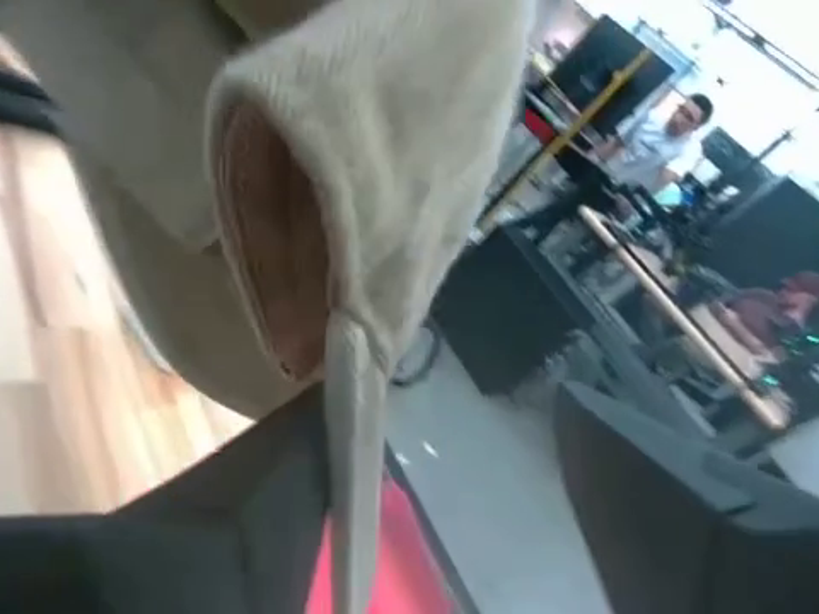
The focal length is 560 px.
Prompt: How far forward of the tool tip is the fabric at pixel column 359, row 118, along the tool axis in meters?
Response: 0.005 m

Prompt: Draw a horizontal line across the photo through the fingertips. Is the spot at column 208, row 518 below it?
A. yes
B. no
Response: A

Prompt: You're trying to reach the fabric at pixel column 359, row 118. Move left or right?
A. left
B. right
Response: A

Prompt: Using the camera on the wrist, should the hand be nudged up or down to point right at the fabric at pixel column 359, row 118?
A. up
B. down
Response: A

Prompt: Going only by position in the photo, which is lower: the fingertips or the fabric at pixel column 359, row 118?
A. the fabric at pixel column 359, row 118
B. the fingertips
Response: B

